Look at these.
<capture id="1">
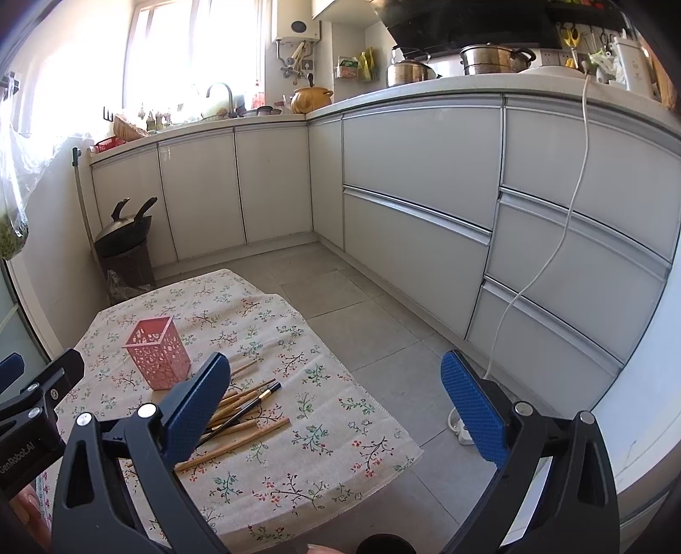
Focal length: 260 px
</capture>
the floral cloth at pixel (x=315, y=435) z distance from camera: 29 cm.
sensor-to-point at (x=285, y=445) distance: 28 cm.
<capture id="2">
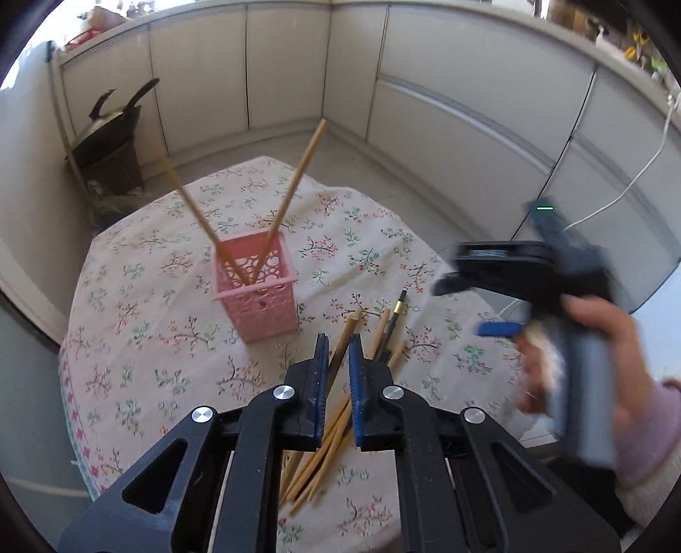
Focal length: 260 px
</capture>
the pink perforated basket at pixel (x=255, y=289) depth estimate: 21 cm.
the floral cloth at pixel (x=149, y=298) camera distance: 30 cm.
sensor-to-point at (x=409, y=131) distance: 82 cm.
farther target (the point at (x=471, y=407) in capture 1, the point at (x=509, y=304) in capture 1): The point at (x=509, y=304) in capture 1.
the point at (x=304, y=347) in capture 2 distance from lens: 29 cm.
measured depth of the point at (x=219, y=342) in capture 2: 28 cm.
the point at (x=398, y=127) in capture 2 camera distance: 85 cm.
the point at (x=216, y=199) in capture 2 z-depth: 43 cm.
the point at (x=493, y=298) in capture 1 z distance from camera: 56 cm.
